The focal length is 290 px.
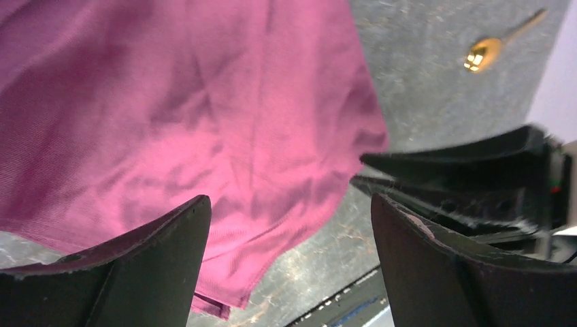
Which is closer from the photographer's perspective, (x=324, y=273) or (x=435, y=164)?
(x=435, y=164)

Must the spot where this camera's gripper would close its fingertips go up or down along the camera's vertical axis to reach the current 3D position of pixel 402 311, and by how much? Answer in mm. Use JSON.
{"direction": "down", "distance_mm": 35}

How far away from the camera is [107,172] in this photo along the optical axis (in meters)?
0.17

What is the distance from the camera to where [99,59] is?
148mm

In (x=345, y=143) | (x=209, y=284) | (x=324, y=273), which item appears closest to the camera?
(x=209, y=284)

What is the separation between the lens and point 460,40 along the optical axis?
336 mm

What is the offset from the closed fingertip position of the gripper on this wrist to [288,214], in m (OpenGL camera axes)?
(-0.002, -0.028, -0.125)

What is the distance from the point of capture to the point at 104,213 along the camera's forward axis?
0.18 m

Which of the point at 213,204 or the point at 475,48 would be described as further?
the point at 475,48

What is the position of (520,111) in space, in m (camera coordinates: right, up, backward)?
(0.424, 0.099, -0.543)

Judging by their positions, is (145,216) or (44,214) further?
(145,216)

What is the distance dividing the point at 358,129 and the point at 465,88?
200 millimetres

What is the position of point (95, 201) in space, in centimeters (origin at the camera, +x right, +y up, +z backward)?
(-11.7, -2.2, -17.3)

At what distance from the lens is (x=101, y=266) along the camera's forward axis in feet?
0.21

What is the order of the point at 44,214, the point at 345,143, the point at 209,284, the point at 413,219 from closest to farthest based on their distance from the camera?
the point at 413,219, the point at 44,214, the point at 209,284, the point at 345,143

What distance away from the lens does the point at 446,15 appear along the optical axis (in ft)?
0.99

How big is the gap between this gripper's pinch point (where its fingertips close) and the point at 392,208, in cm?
5.2

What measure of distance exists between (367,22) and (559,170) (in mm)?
170

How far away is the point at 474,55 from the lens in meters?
0.36

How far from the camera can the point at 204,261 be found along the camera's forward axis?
23.7cm

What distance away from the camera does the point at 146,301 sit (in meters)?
0.08

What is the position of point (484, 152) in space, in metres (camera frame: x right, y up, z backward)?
(0.127, 0.008, -0.194)

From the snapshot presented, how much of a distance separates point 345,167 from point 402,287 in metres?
0.20

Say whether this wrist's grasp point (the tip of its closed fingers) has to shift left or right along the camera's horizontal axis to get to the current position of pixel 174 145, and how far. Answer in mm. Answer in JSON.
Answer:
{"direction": "left", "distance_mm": 74}

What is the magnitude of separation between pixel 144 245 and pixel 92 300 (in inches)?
0.93

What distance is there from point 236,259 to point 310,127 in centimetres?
13.2

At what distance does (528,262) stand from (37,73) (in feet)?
0.65
